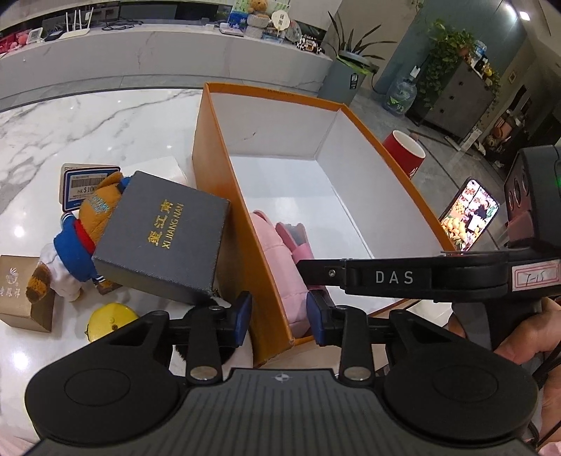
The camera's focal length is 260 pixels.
### what depth is the dark grey gift box located at <165, 239> at
Give it in mm.
143 mm

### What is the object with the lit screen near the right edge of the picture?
A smartphone.

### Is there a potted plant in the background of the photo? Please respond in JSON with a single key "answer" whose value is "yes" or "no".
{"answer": "yes"}

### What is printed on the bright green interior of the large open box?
The interior is white, not green.

### Looking at this photo, what's the depth of the pink padded bag located at <281, 260>? Give it in mm.
177 mm

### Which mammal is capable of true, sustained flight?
The bat.

### The point located at <84, 242> is less than 69 mm from camera, true?
no

### Estimate the true distance between the blue-framed card located at <84, 186> and the spot at pixel <155, 64>. Give it in mm.
1514 mm

